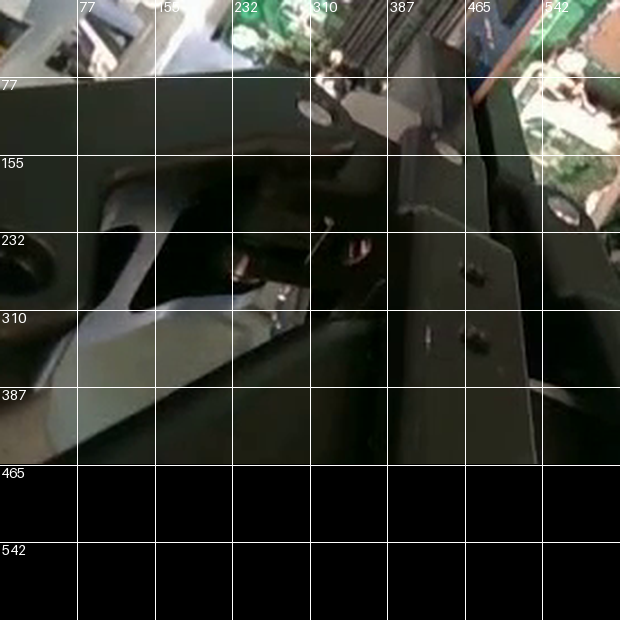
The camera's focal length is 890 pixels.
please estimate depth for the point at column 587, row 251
11.6 centimetres
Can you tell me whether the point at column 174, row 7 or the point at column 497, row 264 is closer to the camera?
the point at column 497, row 264
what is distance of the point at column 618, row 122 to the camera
28.9 centimetres
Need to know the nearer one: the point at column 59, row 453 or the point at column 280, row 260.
the point at column 59, row 453
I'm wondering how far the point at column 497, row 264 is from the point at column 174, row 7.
21.8 centimetres
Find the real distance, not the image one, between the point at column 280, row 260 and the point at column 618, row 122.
20.7 centimetres
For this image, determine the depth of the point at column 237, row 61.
31.2 centimetres
